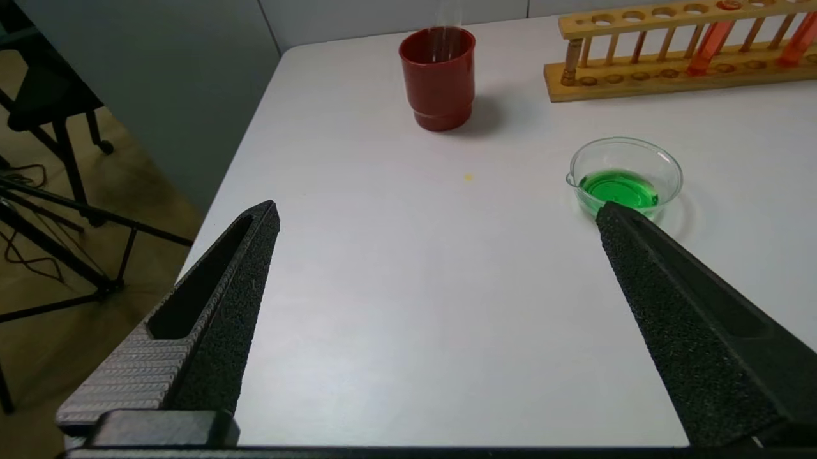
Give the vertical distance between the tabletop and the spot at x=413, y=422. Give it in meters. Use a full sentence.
Measured up from the tabletop, the spot at x=413, y=422 is at 0.000 metres.
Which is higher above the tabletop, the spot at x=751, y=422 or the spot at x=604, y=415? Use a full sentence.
The one that's higher is the spot at x=751, y=422.
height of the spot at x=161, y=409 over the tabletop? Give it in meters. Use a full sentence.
The spot at x=161, y=409 is 0.253 metres above the tabletop.
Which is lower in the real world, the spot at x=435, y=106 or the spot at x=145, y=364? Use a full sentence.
The one that's lower is the spot at x=435, y=106.
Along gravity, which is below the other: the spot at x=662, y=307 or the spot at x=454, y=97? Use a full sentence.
Of the spot at x=662, y=307 and the spot at x=454, y=97, the spot at x=454, y=97 is lower.
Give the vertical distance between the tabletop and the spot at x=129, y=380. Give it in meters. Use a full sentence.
Relative to the tabletop, the height of the spot at x=129, y=380 is 0.253 metres.
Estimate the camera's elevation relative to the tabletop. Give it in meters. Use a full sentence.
The camera is 0.314 metres above the tabletop.
